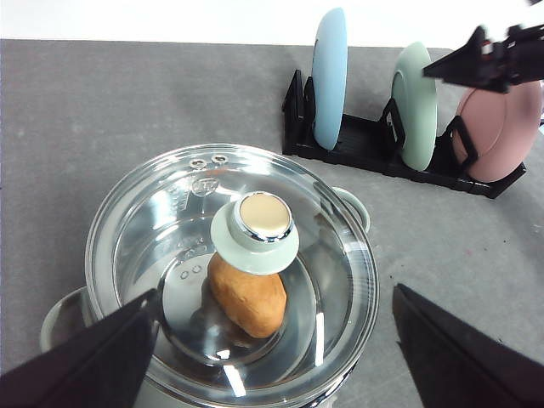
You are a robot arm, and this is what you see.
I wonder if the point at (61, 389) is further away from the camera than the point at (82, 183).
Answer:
No
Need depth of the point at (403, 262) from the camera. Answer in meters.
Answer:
Its depth is about 0.562 metres.
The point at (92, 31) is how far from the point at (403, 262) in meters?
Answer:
The distance is about 0.629 metres.
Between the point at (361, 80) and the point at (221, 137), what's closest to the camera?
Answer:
That would be the point at (221, 137).
